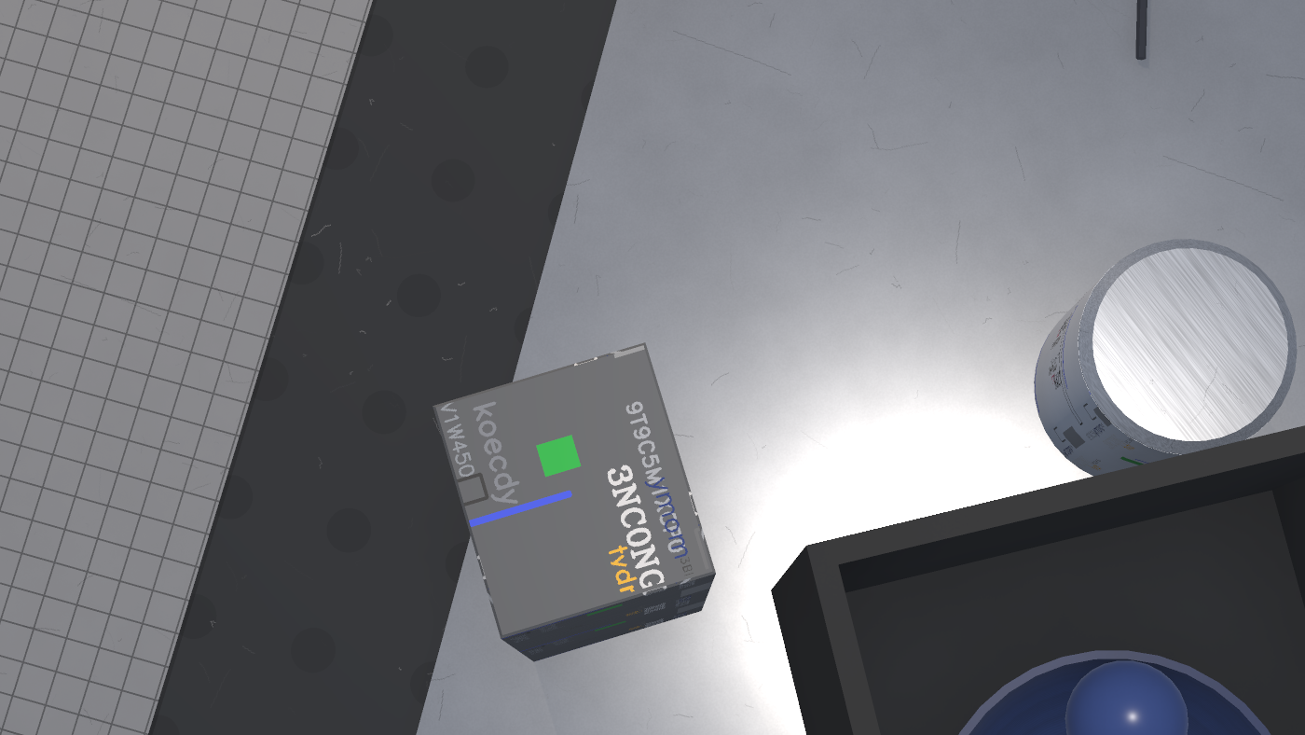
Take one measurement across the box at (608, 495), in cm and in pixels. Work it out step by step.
Physical span ~ 6.5 cm
Edges: (471, 537), (684, 473)
Span in the image = sqrt((684 - 471)**2 + (537 - 473)**2) = 222 px
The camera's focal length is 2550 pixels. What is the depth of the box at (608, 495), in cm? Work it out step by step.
Depth = focal length * physical span / span in the image = 2550 * 6.5 / 222 = 74.7 cm
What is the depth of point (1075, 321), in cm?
88.1
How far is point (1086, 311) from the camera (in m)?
0.86
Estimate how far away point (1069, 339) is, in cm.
88.5
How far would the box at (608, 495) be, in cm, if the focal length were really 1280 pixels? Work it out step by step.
Depth = focal length * physical span / span in the image = 1280 * 6.5 / 222 = 37.5 cm
